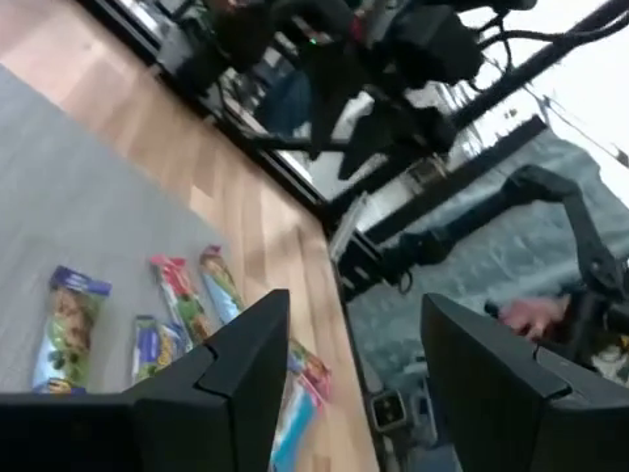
Operator: Which of these two is further from the camera: the surface at (x=421, y=279), the surface at (x=319, y=345)?
Robot: the surface at (x=421, y=279)
Operator: Tell me the distance from the camera to the surface at (x=288, y=20).
Robot: about 336 millimetres
Operator: What distance is the surface at (x=290, y=361) from the camera at?
Robot: about 470 millimetres
Operator: is the surface at (x=232, y=211) nearer to camera compared to the surface at (x=492, y=357)
True or false?
Robot: false
Operator: How far does the camera sit from the surface at (x=612, y=113)?
Robot: about 2664 millimetres
Operator: Straight-line distance, the surface at (x=319, y=345) to the surface at (x=232, y=211)?
Robot: about 219 millimetres
